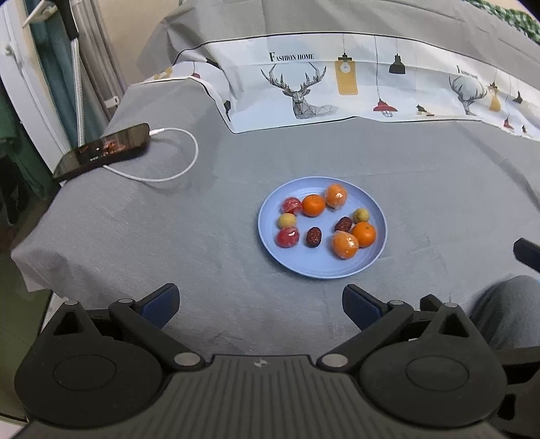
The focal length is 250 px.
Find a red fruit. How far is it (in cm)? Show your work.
Location: (287, 236)
Opposite edges: (276, 237), (299, 237)
Size in the image = 299 - 276 = 23 px
Actual size ~ 3.3 cm
Distance = focal length * actual size / size in the image = 250 * 3.3 / 23 = 35.9 cm
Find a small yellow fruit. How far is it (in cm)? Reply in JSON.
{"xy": [287, 220], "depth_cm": 37.4}
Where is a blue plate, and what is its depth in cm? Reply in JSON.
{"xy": [319, 262], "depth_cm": 34.4}
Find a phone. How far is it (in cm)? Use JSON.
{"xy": [126, 144], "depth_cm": 29.4}
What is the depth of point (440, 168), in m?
0.446
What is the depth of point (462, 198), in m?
0.388
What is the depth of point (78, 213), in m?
0.236
